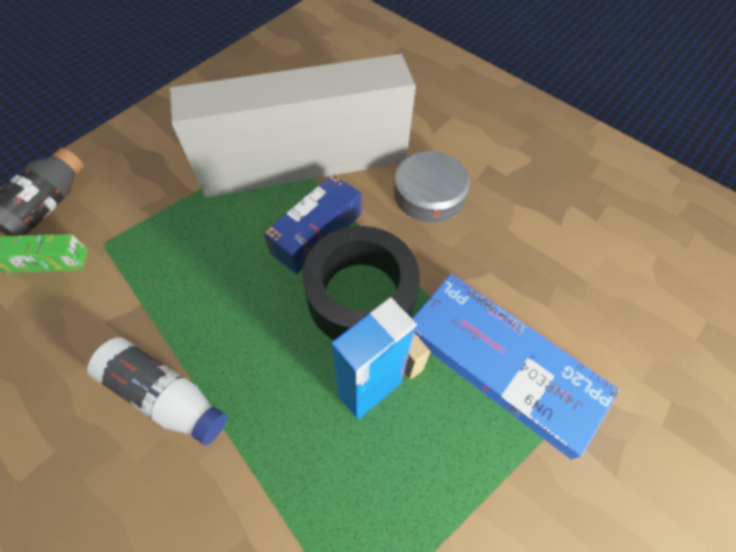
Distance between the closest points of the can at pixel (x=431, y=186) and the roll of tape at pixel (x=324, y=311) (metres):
0.058
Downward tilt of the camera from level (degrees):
61
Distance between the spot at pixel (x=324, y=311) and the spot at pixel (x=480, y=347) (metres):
0.151
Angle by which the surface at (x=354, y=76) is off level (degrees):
0
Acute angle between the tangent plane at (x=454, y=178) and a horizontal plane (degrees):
0
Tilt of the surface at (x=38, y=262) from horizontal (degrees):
89
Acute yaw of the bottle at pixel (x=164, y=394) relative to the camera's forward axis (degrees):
61
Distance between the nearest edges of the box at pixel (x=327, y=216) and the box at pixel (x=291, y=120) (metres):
0.033
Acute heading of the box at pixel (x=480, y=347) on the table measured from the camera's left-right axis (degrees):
40
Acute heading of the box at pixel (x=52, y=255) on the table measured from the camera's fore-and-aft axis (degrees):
85
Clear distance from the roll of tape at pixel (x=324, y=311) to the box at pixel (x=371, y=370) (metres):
0.018
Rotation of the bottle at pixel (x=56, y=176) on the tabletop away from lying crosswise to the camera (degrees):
64
